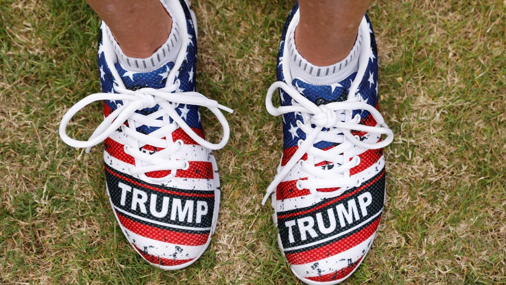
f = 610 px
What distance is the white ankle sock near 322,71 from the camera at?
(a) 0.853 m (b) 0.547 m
b
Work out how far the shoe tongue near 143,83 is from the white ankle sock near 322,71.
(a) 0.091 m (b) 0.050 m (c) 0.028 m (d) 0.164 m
d
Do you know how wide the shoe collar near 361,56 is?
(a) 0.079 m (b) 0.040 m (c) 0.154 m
a
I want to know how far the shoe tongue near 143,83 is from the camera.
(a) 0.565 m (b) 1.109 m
a
